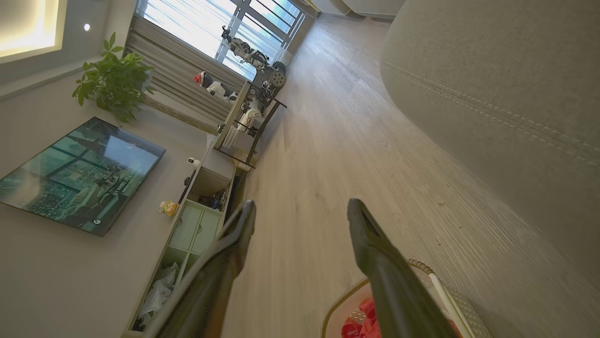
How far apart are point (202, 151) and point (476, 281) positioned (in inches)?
120.24

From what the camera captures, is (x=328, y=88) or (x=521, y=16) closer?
(x=521, y=16)

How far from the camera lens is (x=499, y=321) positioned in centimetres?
38.5

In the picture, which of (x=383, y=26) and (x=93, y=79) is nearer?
(x=383, y=26)

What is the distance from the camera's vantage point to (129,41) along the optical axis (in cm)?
319.4

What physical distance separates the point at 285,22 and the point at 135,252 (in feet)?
11.12

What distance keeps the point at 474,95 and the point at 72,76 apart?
4149 mm

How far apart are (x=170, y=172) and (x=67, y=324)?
1.51m

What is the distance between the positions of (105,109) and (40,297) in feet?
7.50

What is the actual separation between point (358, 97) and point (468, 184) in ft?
2.48

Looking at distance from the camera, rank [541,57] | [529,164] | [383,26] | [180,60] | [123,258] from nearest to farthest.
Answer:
[541,57]
[529,164]
[383,26]
[123,258]
[180,60]

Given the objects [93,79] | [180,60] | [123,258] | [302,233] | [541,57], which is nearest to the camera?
[541,57]

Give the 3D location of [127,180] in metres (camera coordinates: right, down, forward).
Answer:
(-1.642, 0.111, 2.206)

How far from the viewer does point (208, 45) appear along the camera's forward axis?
3387 mm

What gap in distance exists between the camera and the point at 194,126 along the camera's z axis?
2.94m

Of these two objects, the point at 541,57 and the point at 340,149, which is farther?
the point at 340,149

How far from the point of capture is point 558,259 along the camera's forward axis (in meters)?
0.35

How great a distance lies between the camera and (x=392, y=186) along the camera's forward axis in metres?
0.72

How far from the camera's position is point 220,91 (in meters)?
3.08

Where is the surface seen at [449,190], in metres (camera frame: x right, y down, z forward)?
(0.364, 0.054, 0.560)

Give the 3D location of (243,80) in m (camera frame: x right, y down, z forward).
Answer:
(-0.827, -1.309, 3.468)

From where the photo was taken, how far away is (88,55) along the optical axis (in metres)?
3.06

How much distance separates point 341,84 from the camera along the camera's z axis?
56.14 inches
